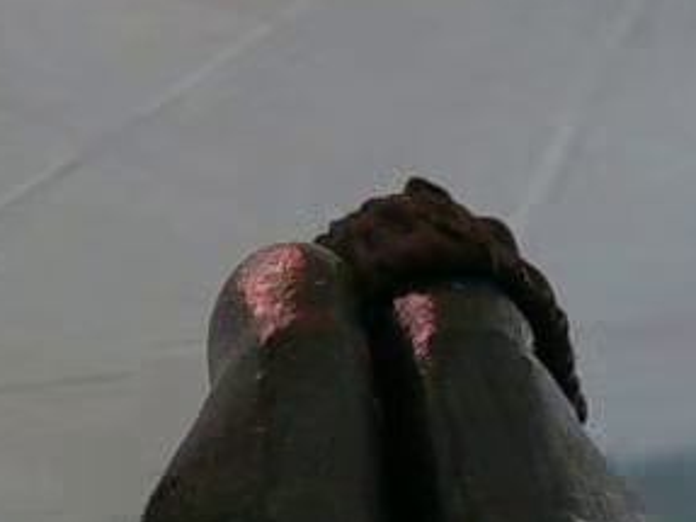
The camera depth at the spot at x=571, y=440 is 6.9 cm.
In this photo, of the spot at x=481, y=122 and the spot at x=677, y=326, the more distant one is the spot at x=481, y=122.
Comparing the spot at x=59, y=270 with the spot at x=493, y=103, the nearer to the camera is the spot at x=59, y=270.
Of the spot at x=3, y=78 and the spot at x=311, y=316, the more remote from the camera is the spot at x=3, y=78.
Going straight from the spot at x=493, y=103 to the spot at x=481, y=122 covers 1.5 cm.
